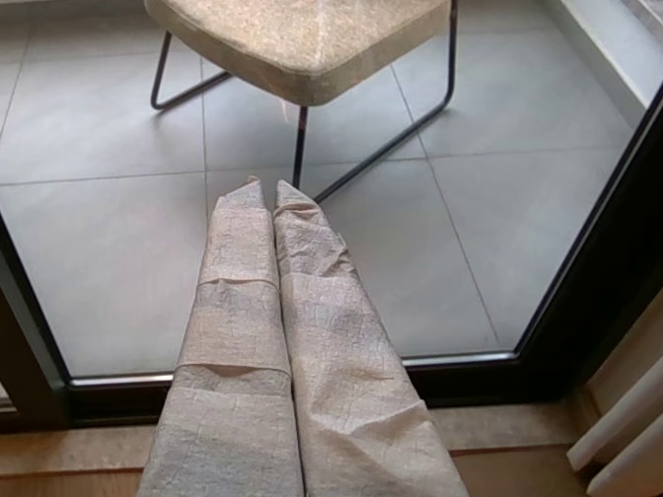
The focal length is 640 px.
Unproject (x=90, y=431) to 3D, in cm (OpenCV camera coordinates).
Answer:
(-46.1, 35.7, 117.8)

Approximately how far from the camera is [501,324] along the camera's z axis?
4.340 feet

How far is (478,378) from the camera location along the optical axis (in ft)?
4.315

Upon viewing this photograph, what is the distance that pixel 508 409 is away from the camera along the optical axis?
1.323 metres

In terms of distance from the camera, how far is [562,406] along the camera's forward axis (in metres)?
1.332

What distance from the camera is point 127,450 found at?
1.167m

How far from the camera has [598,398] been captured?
4.027 ft

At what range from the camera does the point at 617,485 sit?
1.142 meters

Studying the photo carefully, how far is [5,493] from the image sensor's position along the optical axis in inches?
42.63

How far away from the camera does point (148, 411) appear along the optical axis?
3.951ft
